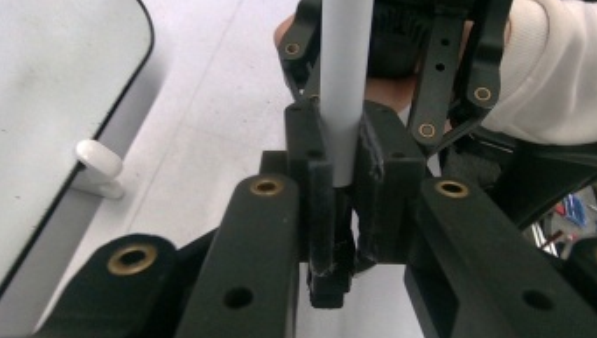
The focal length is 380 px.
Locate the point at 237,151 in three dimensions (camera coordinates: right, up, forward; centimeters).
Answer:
(-4.1, 1.2, 25.7)

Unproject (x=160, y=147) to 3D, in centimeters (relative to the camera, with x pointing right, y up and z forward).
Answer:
(-8.6, 1.3, 23.9)

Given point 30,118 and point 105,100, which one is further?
point 105,100

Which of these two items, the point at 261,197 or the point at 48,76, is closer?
the point at 261,197

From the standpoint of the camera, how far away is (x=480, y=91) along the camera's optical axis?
12.4cm

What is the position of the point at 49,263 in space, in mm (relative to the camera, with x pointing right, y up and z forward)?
(-117, -45, 182)

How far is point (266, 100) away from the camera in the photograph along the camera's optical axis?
0.966 ft

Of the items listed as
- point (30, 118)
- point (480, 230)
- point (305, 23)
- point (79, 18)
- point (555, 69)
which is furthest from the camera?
point (555, 69)

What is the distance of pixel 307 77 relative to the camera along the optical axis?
0.142 metres

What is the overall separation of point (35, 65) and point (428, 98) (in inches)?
6.75

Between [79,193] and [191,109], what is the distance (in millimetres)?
91

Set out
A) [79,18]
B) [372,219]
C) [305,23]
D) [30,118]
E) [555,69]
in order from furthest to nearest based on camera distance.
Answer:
[555,69] > [79,18] > [30,118] > [305,23] > [372,219]

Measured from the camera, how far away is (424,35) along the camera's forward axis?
0.462 ft

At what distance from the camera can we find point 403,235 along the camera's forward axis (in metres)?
0.082

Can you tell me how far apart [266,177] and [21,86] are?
0.491 feet

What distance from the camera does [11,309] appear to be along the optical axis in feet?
0.549

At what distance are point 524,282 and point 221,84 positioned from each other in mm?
266

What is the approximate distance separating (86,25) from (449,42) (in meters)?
0.184

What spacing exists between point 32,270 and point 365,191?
170mm

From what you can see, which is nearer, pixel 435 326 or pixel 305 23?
pixel 435 326

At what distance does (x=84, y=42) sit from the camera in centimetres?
20.1

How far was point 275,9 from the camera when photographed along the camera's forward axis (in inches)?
14.63

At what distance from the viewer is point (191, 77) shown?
0.283 m
